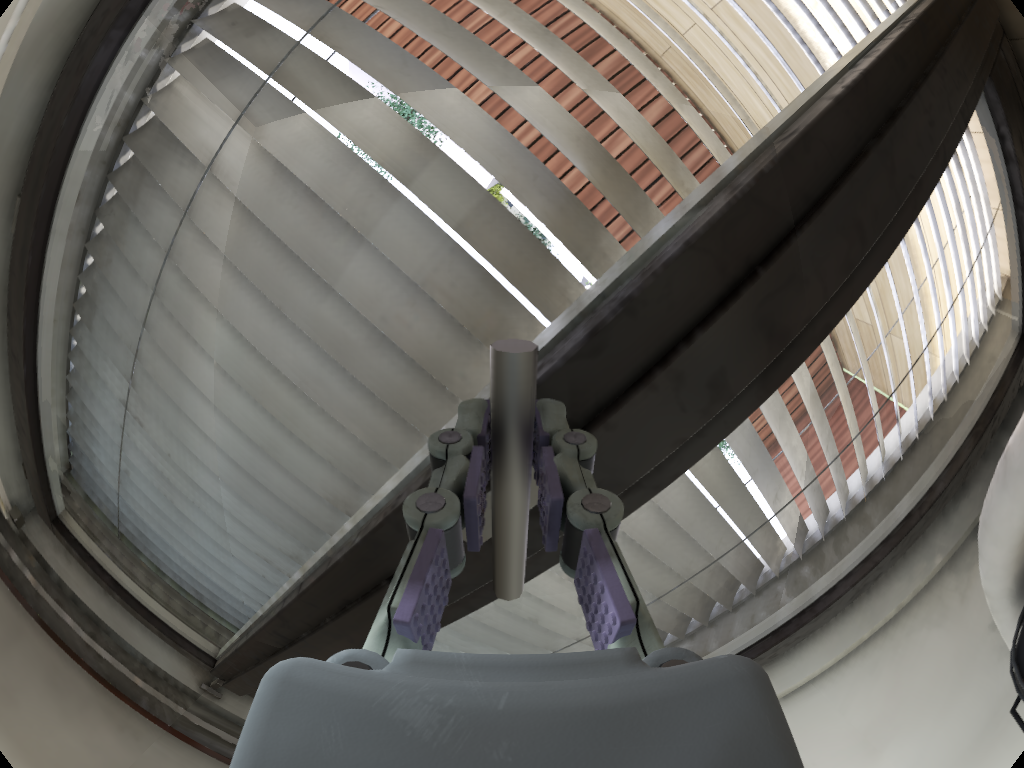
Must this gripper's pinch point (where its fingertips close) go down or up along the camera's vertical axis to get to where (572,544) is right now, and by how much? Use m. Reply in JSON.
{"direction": "down", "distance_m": 0.018}

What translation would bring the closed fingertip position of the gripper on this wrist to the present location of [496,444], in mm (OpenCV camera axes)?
(-6, -2, -3)

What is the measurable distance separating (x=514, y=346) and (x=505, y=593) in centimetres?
12.4

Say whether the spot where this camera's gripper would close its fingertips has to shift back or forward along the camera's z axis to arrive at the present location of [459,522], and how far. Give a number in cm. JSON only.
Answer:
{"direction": "back", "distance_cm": 4.6}

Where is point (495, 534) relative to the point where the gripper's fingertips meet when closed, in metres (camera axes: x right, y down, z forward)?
(-0.007, 0.042, 0.017)

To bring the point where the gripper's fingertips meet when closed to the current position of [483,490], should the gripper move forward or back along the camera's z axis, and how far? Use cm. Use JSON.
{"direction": "back", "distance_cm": 2.9}

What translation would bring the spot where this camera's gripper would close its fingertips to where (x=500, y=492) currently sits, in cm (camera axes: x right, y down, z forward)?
(-0.4, 1.9, 0.5)

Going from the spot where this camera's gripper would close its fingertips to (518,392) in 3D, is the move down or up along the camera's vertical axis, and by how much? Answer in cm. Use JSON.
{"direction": "up", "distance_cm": 2.1}

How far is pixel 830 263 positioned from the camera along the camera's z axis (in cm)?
16.7

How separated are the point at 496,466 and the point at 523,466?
0.033 feet

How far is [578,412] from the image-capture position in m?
0.218

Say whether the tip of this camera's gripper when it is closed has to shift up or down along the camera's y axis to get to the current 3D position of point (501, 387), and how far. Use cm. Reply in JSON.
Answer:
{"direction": "up", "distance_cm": 2.2}

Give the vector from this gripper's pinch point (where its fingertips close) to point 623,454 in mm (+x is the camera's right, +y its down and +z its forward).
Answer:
(66, 18, 77)

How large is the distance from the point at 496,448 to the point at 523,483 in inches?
0.74

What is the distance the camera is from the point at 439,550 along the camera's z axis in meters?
0.081

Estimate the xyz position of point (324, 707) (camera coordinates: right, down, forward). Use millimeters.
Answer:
(-24, 41, 31)

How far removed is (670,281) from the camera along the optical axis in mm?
188

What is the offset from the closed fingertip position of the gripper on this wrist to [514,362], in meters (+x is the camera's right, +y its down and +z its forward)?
(0.001, -0.030, -0.018)

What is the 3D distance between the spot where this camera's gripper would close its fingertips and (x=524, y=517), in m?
0.034

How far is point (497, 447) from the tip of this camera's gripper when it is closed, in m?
0.006
